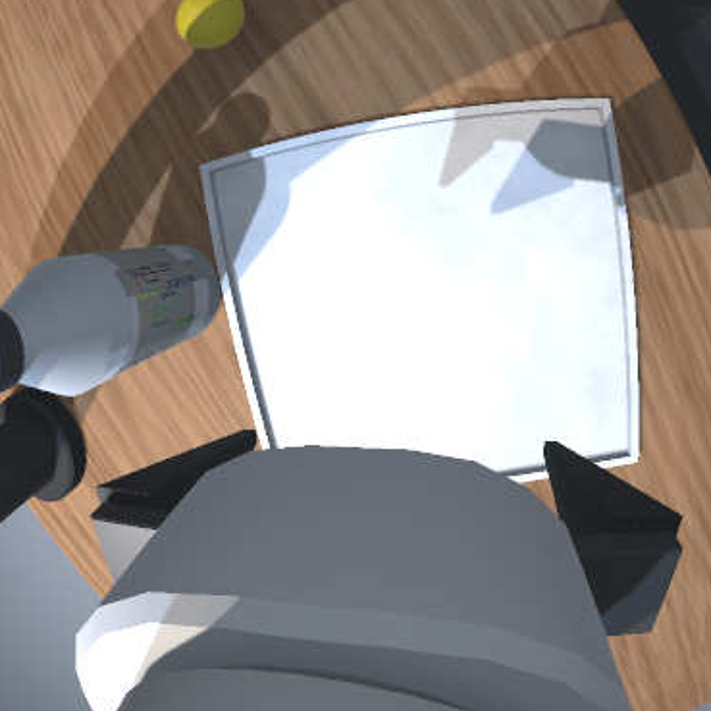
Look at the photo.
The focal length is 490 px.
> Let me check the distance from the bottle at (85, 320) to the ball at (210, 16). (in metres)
0.177m
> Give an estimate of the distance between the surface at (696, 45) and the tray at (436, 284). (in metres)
0.632m
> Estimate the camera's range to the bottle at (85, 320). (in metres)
0.174m
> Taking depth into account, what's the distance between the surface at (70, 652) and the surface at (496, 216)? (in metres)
2.411m
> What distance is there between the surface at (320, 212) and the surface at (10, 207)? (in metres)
0.246m
